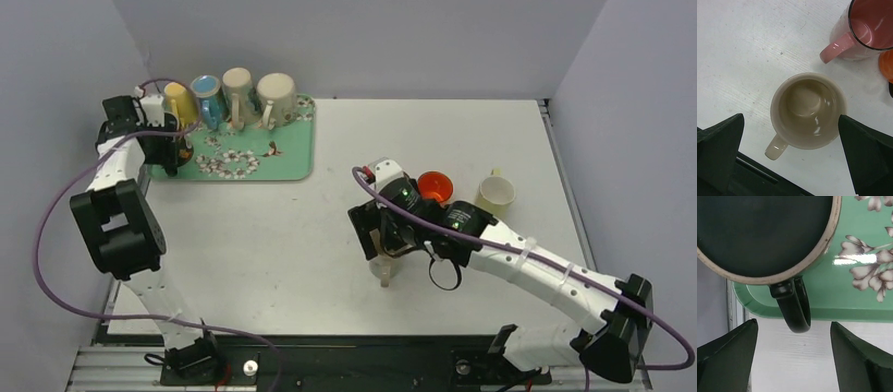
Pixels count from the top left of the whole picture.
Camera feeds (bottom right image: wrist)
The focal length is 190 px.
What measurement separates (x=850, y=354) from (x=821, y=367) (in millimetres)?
174

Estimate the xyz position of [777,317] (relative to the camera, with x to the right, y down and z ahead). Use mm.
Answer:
(-20, 29, 232)

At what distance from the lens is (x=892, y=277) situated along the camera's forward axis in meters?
0.217

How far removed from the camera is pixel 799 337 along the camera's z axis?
0.804 ft

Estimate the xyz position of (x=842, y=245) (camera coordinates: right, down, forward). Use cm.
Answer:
(5.4, -5.4, 21.9)

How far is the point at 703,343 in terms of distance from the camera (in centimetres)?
22.8

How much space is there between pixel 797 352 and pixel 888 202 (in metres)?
0.202

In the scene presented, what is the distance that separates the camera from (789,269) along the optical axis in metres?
0.119

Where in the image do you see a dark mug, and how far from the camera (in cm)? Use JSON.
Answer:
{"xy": [756, 226], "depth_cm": 12.3}

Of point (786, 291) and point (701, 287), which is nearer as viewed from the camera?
point (786, 291)

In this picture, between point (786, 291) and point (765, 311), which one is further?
point (765, 311)

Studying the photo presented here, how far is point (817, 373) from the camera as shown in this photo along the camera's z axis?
0.248 meters

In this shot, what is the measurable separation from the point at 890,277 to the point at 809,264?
0.463 ft

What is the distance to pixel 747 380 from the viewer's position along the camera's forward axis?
4.89 inches

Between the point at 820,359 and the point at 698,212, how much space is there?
0.205 m

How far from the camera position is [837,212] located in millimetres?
111

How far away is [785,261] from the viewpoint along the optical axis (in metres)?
0.120

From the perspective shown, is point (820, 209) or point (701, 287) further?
point (701, 287)
